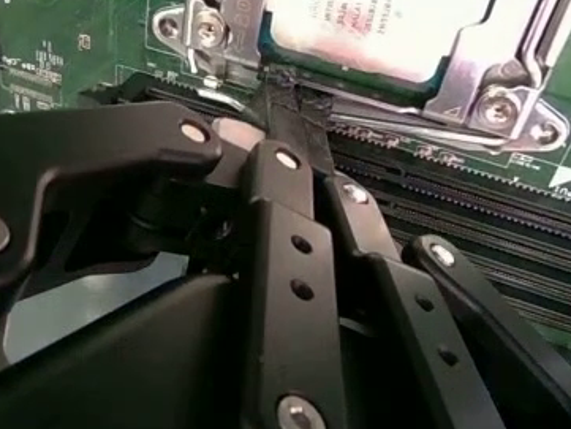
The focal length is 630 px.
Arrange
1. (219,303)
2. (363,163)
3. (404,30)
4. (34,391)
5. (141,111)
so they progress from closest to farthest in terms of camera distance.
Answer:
(34,391) → (219,303) → (141,111) → (404,30) → (363,163)

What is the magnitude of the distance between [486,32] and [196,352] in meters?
0.094

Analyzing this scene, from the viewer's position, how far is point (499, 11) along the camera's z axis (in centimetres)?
12.8

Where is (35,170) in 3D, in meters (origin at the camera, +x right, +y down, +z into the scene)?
(-0.033, -0.006, 0.081)

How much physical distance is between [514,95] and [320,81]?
0.141 ft

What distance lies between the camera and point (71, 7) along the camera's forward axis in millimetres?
161

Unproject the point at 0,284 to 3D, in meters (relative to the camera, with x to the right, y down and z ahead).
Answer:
(-0.031, 0.008, 0.066)

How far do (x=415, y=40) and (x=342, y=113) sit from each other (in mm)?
28

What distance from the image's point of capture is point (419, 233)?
0.172 metres

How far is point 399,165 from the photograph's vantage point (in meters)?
0.160

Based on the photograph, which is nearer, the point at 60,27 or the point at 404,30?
the point at 404,30

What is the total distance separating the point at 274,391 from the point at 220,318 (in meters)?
0.017

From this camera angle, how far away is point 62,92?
179mm

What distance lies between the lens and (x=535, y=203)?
0.517 feet

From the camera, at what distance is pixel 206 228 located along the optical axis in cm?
11.2

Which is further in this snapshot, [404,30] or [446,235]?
[446,235]

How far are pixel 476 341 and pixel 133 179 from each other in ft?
0.204

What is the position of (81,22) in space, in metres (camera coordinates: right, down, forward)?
(-0.055, -0.052, 0.163)

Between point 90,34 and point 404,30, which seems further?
point 90,34

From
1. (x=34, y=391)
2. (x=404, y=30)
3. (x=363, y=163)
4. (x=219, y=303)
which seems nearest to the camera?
(x=34, y=391)

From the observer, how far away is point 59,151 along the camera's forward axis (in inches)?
3.41

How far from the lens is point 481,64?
0.135 m

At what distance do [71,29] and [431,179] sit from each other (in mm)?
104
